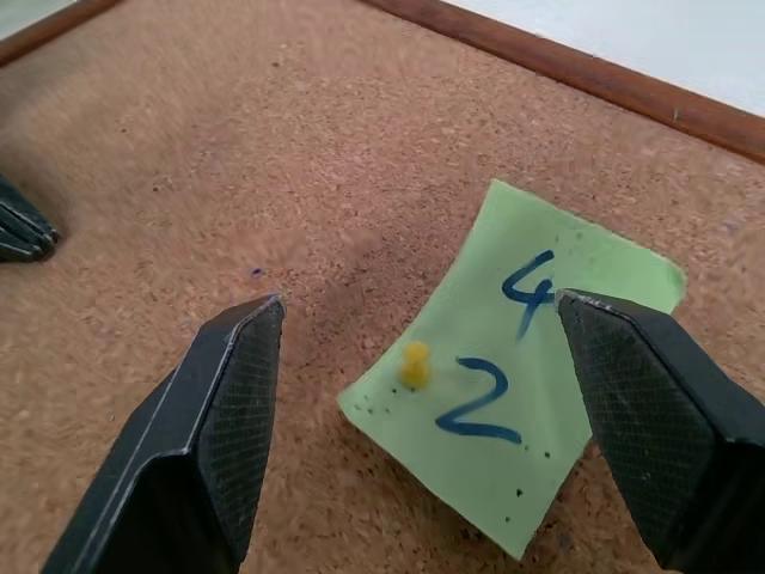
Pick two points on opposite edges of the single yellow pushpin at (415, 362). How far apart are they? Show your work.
Physical size ≈ 1.2 cm
Edges: (415, 341), (415, 389)
Size in pixels = 389 - 341 = 48 px
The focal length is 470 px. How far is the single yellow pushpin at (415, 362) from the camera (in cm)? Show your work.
Distance from the camera = focal length · physical size / size in pixels = 470 · 1.2 / 48 = 11.8 cm
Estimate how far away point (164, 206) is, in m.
0.162
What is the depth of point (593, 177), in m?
0.148
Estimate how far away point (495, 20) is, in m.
0.193
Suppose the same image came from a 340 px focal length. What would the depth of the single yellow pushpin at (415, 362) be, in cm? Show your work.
Distance from the camera = focal length · physical size / size in pixels = 340 · 1.2 / 48 = 8.5 cm
